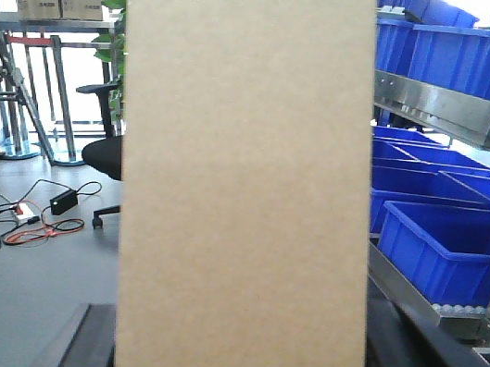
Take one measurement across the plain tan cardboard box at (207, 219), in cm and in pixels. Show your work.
Real span: about 4.5 cm
Edge pixels: (120, 217), (367, 225)
Span in the image = sqrt((367 - 120)^2 + (225 - 217)^2) = 247 px
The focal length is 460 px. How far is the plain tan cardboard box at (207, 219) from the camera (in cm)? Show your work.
Depth = focal length * real span / span in the image = 460 * 4.5 / 247 = 8.4 cm
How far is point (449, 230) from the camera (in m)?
1.57
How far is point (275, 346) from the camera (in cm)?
8.3
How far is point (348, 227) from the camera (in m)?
0.08
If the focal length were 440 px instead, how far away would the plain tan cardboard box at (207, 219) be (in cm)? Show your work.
Depth = focal length * real span / span in the image = 440 * 4.5 / 247 = 8.0 cm
